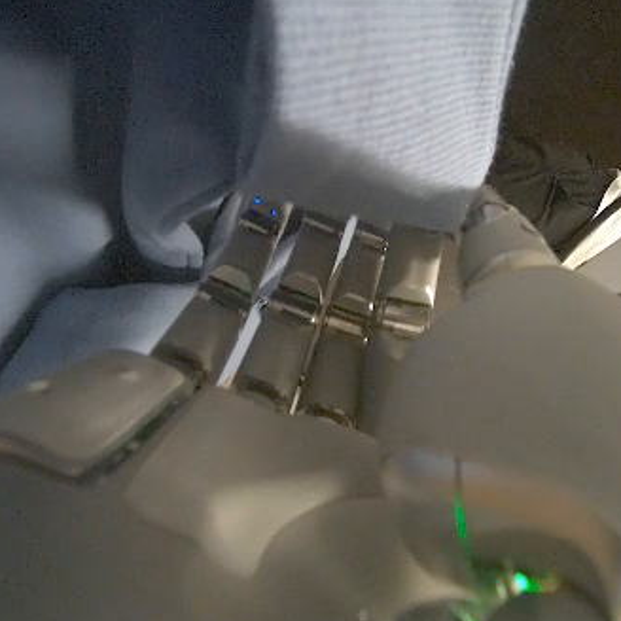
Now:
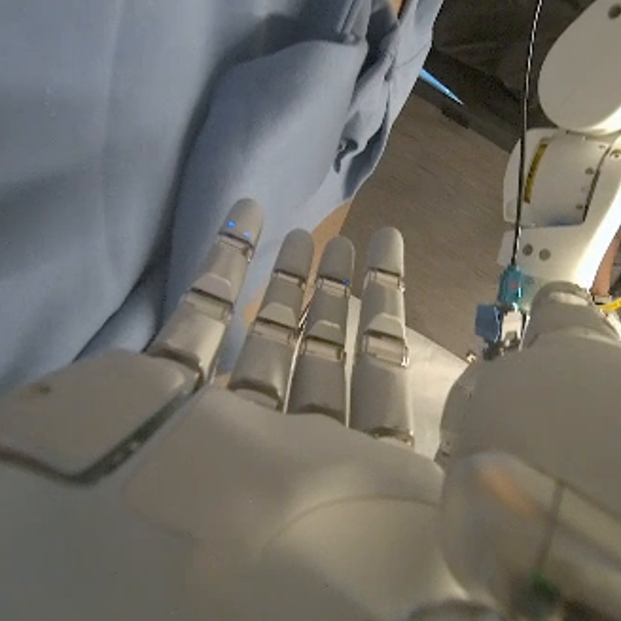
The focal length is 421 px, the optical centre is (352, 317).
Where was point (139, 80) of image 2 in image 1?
out of view
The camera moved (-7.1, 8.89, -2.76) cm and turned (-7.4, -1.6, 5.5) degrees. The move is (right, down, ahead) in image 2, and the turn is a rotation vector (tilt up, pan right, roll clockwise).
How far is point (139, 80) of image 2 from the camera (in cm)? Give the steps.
In image 1: out of view, so can't triangulate
Depth by eye ≈ 17.2 cm
